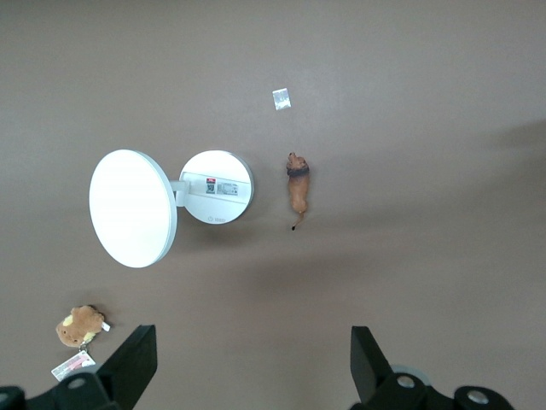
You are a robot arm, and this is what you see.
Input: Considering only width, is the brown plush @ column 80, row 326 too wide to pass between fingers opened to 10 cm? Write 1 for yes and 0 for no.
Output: 0
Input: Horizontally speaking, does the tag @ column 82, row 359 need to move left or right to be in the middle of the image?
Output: right
